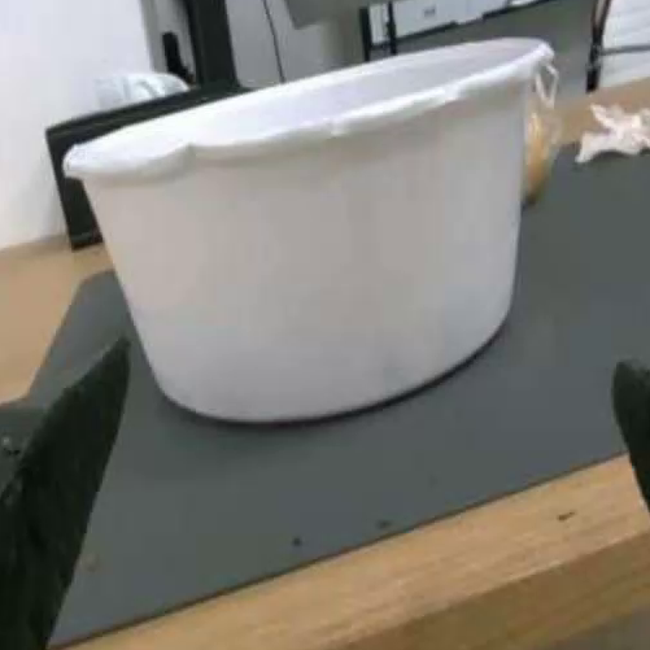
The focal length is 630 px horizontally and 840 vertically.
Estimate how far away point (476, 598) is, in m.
0.18
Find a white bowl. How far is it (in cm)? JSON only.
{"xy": [314, 232], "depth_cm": 22.4}
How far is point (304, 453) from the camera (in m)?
0.25
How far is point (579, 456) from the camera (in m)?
0.22
